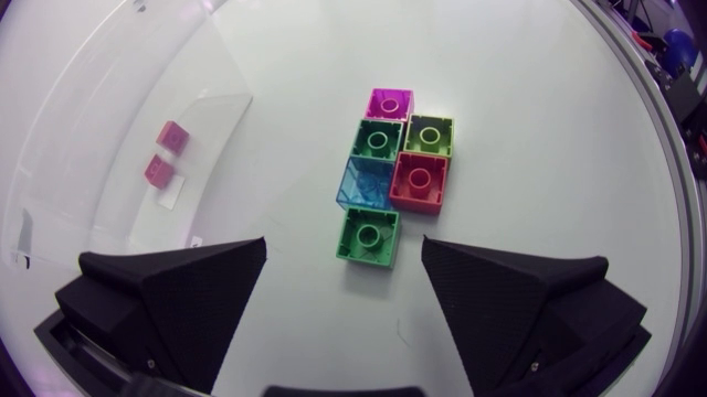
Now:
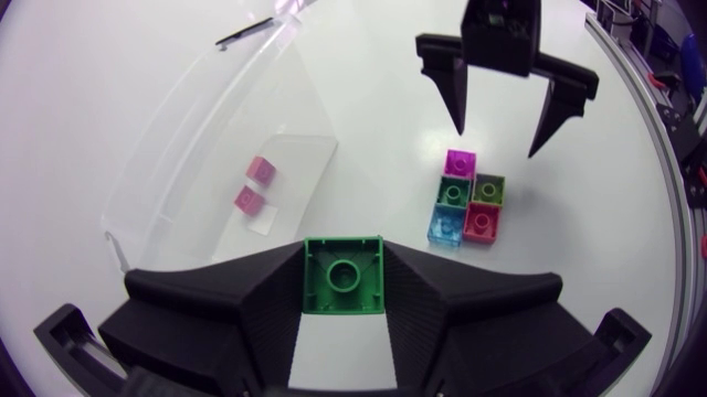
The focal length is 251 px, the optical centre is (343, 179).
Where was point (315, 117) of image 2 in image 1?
[219, 66]
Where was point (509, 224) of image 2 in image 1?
[460, 184]
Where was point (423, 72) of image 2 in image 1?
out of view
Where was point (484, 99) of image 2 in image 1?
[429, 41]
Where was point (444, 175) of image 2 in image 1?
[365, 119]
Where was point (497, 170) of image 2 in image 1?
[443, 113]
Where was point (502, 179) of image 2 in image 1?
[449, 121]
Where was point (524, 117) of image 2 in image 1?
[480, 59]
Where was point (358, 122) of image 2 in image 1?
[278, 76]
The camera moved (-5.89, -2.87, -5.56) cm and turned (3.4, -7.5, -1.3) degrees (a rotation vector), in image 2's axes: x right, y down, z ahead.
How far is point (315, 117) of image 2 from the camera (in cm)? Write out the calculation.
Same point in image 1: (219, 66)
Lens distortion: too large to triangulate
Depth by eye ≈ 28.2 cm
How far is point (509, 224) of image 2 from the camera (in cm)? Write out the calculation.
Same point in image 1: (460, 184)
Lens distortion: too large to triangulate
Depth by eye ≈ 20.3 cm
